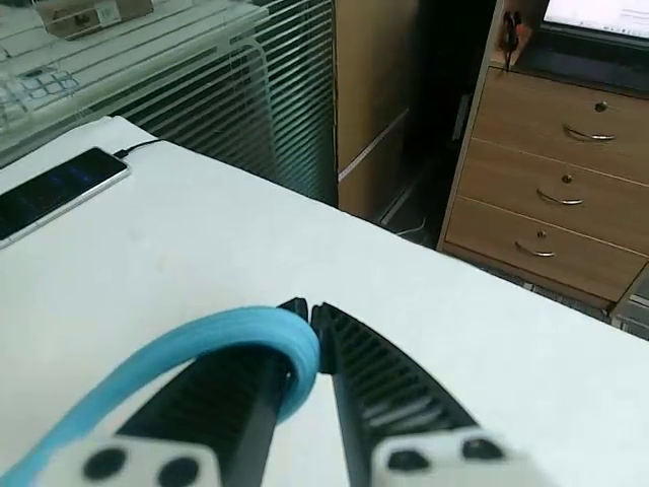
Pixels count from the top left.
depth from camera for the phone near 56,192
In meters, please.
0.551 m
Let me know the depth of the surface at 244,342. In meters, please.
0.114 m
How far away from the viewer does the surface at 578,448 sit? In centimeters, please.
34.5 cm
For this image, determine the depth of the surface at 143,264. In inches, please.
19.3 in
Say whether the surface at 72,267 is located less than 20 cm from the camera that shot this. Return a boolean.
false
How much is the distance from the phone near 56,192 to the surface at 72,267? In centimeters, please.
11.9 cm
